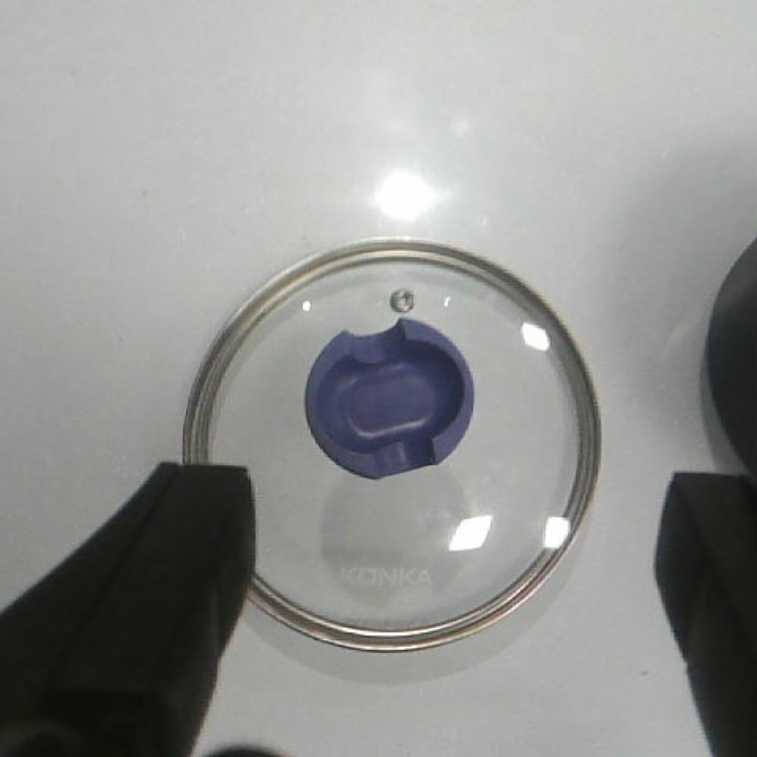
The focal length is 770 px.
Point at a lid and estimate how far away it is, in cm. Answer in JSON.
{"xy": [398, 393], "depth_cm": 29.1}
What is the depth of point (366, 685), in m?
0.30
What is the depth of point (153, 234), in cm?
36.2
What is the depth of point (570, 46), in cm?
40.9
